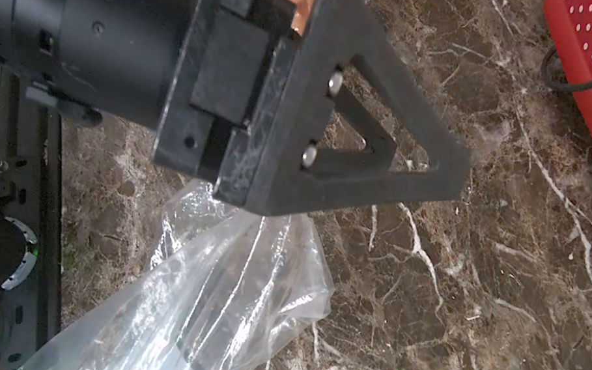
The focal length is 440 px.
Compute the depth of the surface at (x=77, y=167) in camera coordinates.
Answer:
506 mm
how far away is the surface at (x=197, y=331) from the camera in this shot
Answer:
388 mm
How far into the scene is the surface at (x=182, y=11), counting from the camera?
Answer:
156 mm
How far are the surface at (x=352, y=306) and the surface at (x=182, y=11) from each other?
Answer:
303 mm
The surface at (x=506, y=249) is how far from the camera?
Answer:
402 mm
